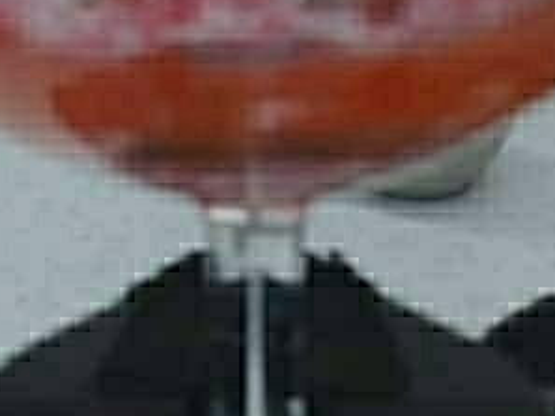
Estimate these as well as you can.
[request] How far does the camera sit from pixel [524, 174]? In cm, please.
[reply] 47 centimeters or so.
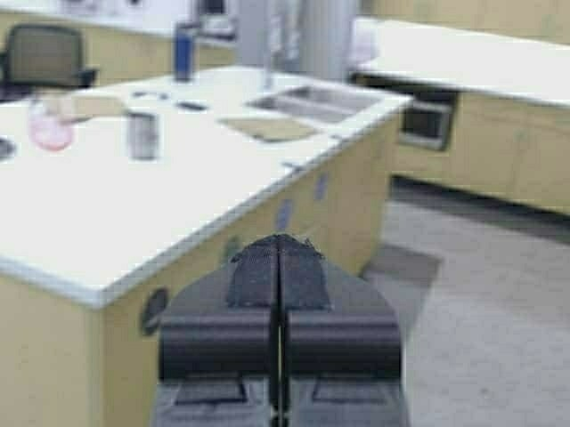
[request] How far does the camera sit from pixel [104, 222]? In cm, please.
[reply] 106 centimeters or so.
